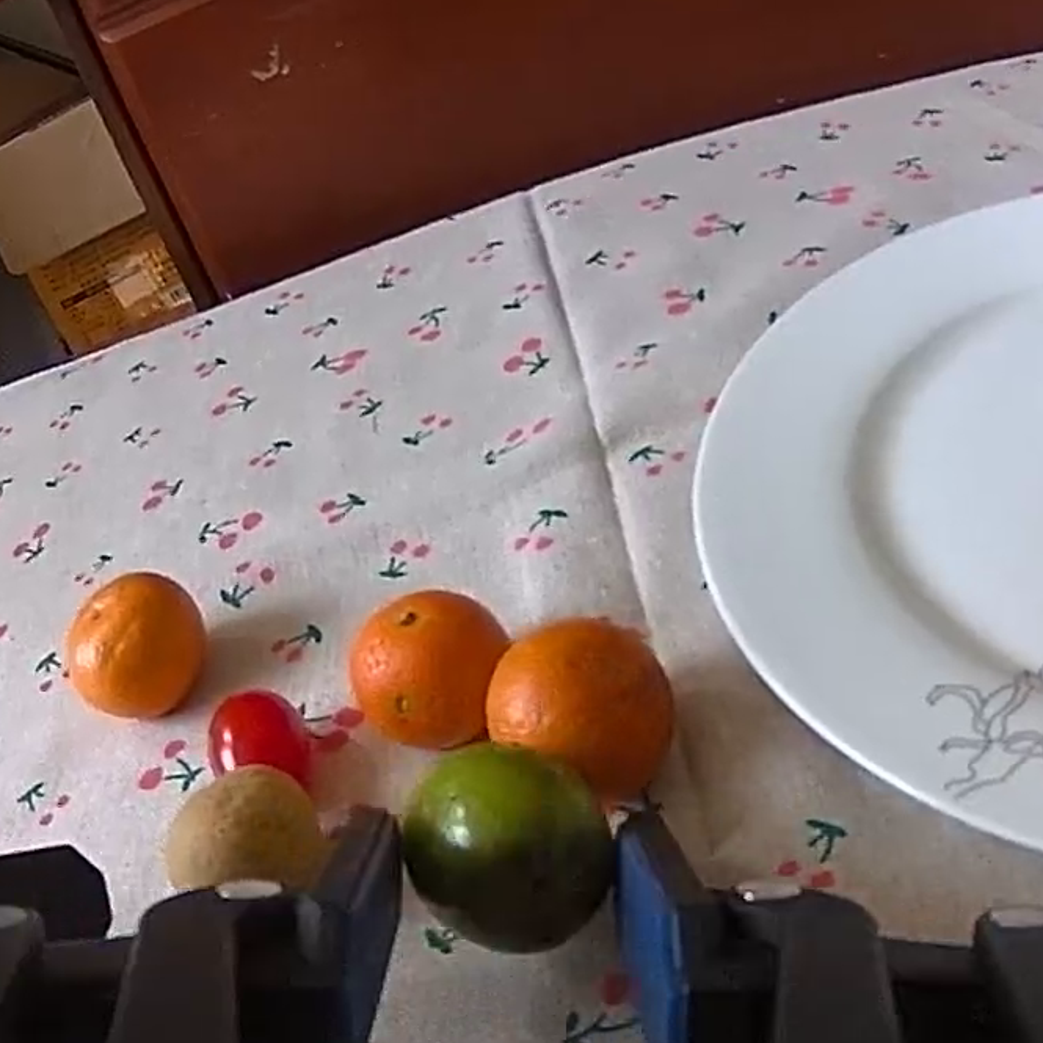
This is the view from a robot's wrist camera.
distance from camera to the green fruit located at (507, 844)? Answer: 136mm.
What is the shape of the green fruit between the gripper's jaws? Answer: Round, roughly spherical
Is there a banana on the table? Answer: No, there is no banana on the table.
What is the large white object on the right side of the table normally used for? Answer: Serving or holding food
